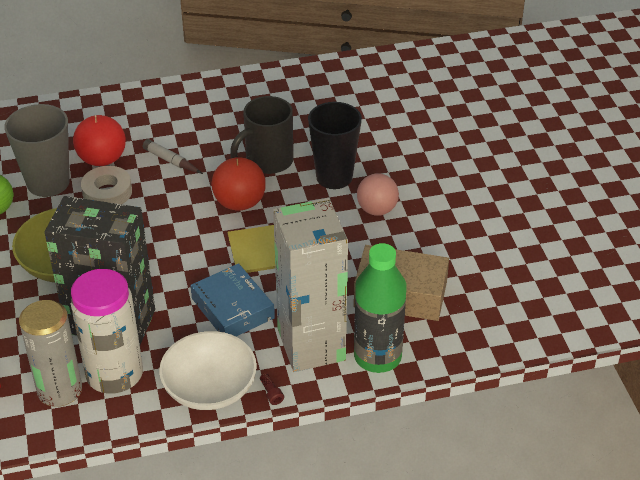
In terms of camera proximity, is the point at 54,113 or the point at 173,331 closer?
the point at 173,331

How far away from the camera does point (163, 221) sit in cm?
169.5

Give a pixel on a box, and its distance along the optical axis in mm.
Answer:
[100, 246], 1422 mm

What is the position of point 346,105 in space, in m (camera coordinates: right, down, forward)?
(0.036, -0.184, 1.707)

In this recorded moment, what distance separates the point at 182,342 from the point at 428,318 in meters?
0.308

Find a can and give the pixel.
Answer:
(51, 352)

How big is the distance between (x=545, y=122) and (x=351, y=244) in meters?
0.389

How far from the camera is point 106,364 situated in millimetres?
1437

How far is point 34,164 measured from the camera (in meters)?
1.679

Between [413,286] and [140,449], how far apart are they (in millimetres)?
385

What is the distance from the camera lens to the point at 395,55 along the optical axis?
77.46 inches

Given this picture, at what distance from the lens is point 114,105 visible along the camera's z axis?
1877 millimetres

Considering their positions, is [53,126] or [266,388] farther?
[53,126]

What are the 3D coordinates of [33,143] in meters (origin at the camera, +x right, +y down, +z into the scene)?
(-0.378, -0.127, 1.648)

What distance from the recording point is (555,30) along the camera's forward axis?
79.36 inches

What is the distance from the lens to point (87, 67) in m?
3.263

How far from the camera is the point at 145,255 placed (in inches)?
59.05

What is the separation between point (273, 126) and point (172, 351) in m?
0.377

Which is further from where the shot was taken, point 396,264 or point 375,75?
point 375,75
